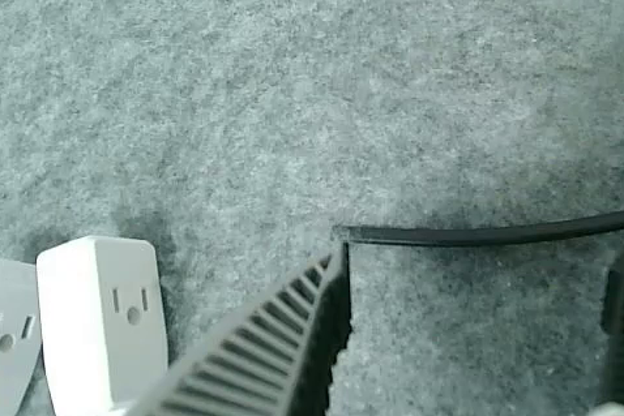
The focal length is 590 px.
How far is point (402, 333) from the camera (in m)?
0.16
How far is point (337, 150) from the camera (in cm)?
17.4
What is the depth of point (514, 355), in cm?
14.9
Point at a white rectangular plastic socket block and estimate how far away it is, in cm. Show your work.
Pixel: (105, 338)
Endpoints: (92, 236), (112, 409)
Size in pixels = √((112 - 92)² + (409 - 236)²) = 174 px
Actual size ≈ 4.3 cm
Distance from the camera = focal length · actual size / size in pixels = 590 · 4.3 / 174 = 14.6 cm
